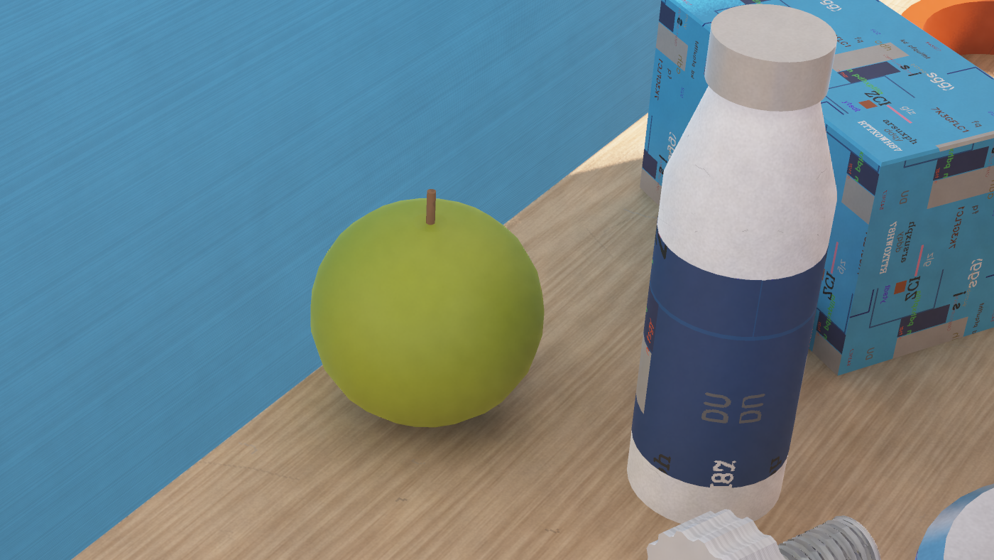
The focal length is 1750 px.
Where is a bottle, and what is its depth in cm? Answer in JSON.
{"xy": [736, 271], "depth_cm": 42.9}
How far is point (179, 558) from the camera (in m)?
0.46
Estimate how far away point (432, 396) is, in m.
0.48
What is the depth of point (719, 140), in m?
0.42
